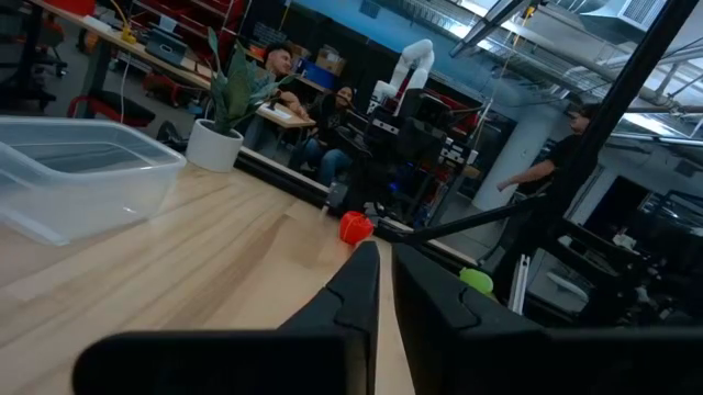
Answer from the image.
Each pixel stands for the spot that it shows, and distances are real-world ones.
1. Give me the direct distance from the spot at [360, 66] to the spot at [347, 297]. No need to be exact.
477 cm
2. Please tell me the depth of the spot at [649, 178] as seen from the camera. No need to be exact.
421 cm
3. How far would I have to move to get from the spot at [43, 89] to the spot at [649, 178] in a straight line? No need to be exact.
619 cm
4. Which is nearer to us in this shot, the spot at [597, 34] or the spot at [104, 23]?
The spot at [104, 23]
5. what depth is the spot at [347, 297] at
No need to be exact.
7 cm
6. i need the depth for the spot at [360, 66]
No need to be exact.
451 cm
